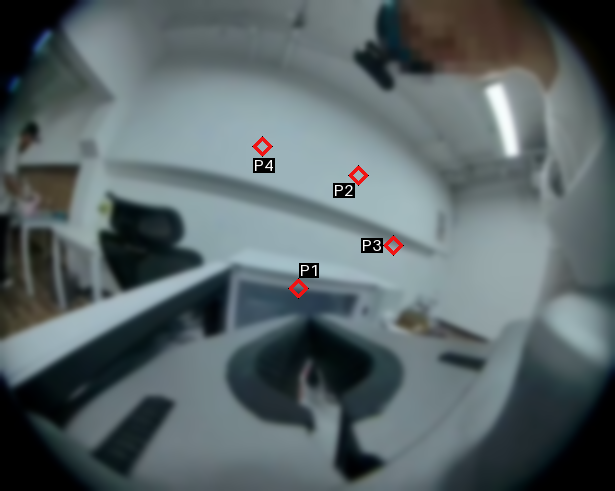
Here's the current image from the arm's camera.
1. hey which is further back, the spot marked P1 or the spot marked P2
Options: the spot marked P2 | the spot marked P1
the spot marked P2
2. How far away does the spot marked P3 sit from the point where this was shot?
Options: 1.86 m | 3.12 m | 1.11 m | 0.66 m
1.86 m
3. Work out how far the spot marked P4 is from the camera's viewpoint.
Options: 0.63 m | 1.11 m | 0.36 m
1.11 m
